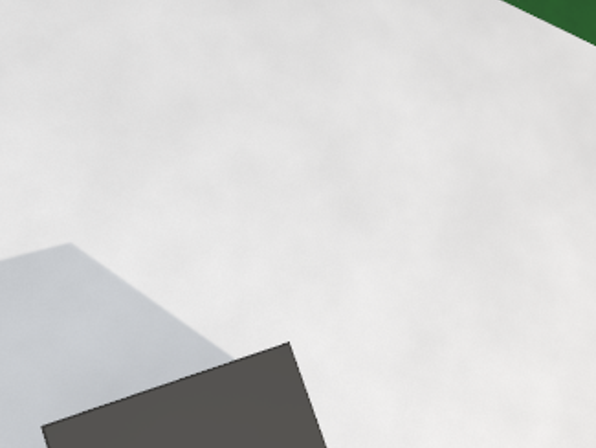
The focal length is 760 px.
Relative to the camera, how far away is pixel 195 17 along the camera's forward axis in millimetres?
334

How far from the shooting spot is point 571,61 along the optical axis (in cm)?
37.5

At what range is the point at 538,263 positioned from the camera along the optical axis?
33.5 cm

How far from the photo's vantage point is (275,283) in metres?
0.305

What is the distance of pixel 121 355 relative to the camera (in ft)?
0.932

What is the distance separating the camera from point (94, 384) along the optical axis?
0.279 metres

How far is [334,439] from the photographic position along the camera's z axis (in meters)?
0.291

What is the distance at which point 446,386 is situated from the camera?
307 millimetres
